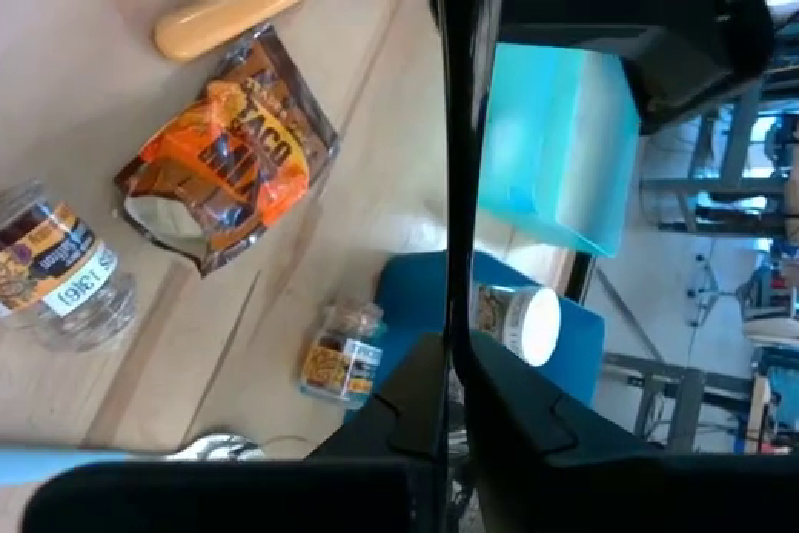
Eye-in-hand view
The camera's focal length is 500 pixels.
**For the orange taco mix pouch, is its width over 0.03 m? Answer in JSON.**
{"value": true}

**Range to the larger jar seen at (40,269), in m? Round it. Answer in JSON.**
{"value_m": 0.16}

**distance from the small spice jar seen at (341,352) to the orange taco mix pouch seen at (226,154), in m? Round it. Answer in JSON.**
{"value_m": 0.12}

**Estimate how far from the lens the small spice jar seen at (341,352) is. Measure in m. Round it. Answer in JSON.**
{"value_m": 0.27}

